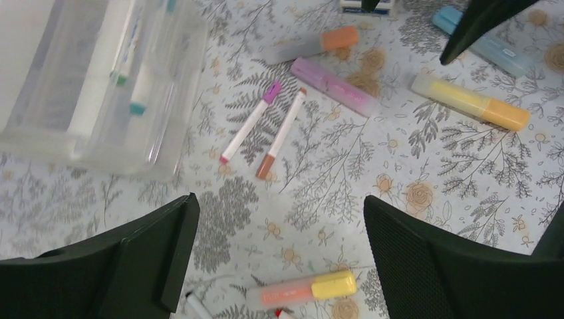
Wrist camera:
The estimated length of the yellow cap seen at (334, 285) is 4 centimeters.
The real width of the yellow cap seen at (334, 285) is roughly 2 centimeters.
